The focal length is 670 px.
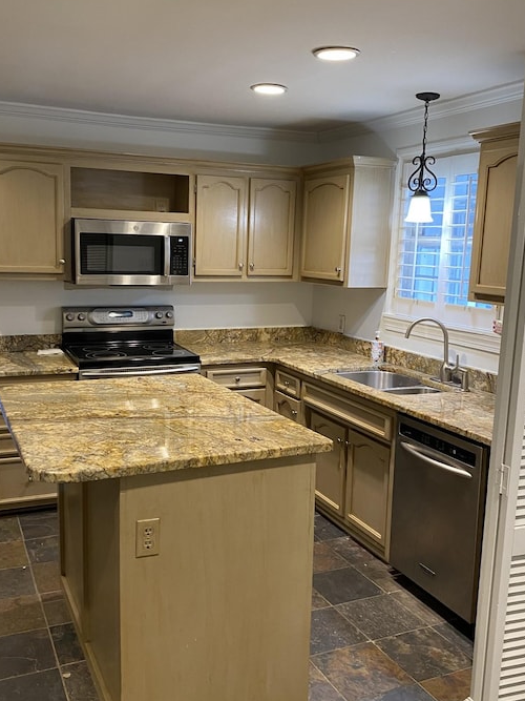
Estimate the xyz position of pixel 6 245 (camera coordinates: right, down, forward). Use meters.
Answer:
(-1.54, -0.63, 4.01)

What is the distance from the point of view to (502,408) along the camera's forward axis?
176 cm

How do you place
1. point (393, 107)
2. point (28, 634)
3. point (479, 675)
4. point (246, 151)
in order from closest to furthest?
point (479, 675), point (28, 634), point (393, 107), point (246, 151)

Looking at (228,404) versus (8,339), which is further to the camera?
(8,339)

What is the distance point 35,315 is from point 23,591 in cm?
191

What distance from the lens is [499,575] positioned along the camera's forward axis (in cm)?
179

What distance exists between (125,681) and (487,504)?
47.0 inches

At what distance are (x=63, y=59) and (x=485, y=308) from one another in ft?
7.99

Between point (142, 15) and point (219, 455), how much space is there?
160 cm

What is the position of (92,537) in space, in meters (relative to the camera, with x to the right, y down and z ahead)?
(-0.62, 0.69, 2.45)

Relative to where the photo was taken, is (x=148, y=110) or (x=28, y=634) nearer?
(x=28, y=634)

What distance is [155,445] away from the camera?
2084mm

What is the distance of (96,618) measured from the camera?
2459mm

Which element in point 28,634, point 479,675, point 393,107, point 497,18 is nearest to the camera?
point 479,675

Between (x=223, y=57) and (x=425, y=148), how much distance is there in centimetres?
155

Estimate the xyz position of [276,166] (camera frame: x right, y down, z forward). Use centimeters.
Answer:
(10, -129, 470)

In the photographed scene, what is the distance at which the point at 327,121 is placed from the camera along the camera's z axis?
4.51m

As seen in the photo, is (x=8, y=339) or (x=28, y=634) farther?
(x=8, y=339)

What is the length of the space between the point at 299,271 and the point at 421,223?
1.14 m

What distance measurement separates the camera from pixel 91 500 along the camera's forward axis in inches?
95.1

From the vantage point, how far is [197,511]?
2061 mm

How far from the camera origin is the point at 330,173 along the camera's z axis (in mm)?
4462

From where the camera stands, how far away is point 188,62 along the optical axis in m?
3.05
